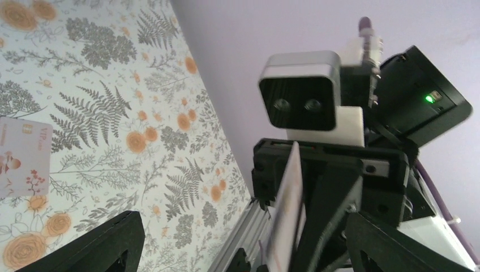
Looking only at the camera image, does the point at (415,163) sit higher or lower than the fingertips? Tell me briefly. In the camera image, the point at (415,163) appears higher than the fingertips.
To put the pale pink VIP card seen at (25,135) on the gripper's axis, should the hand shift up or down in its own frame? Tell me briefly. Shift down.
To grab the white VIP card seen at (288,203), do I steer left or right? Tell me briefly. Right, judging by the image.
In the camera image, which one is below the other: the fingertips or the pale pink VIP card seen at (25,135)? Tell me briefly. In the camera image, the fingertips are below the pale pink VIP card seen at (25,135).
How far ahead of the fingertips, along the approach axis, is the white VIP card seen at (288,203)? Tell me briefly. 1.7 cm.
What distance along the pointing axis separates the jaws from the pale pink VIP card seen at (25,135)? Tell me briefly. About 20.2 cm, forward only.
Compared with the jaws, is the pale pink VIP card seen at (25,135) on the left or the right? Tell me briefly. I'd say left.
